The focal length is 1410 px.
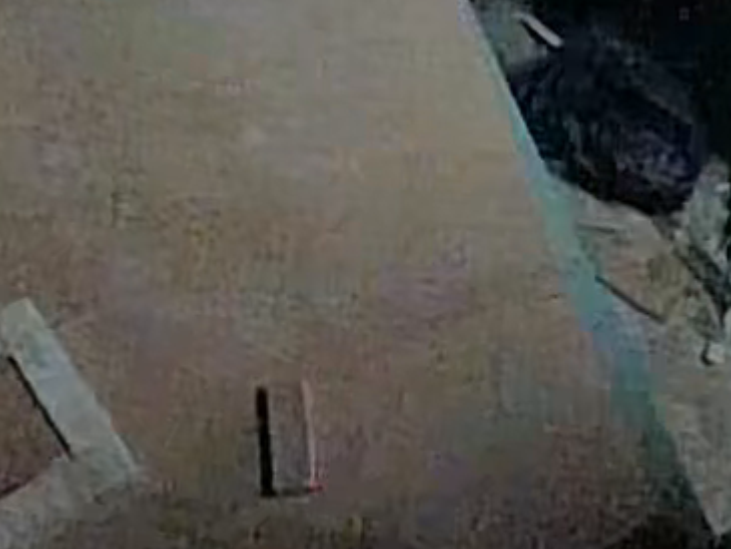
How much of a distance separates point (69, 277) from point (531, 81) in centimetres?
91.4

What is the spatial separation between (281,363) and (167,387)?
5.1 centimetres

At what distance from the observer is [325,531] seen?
57.8 centimetres

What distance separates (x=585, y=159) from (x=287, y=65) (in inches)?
31.67

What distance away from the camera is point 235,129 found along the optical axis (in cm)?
67.8

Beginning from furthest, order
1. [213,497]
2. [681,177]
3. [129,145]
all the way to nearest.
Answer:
[681,177] > [129,145] > [213,497]

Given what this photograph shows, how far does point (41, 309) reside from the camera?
613mm

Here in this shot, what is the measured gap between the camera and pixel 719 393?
1.38m

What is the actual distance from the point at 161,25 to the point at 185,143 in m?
0.06

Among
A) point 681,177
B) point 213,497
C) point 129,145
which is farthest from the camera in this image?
point 681,177

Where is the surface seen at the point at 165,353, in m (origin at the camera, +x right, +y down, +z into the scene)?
(-0.086, 0.034, 0.609)

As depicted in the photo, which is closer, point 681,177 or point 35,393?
point 35,393

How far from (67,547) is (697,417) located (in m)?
0.92

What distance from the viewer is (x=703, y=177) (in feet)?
4.75

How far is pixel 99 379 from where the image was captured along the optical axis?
1.960 feet

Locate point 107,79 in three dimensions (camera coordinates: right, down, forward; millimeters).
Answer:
(-122, -92, 668)

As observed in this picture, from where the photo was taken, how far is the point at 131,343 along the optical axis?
609mm

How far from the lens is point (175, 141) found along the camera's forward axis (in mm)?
665

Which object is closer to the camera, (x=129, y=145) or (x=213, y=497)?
(x=213, y=497)

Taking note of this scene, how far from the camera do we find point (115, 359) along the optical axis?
60.4cm

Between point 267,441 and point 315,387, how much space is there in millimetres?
34

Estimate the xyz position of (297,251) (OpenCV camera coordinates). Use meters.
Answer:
(-0.031, -0.011, 0.651)

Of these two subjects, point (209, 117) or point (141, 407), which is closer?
point (141, 407)
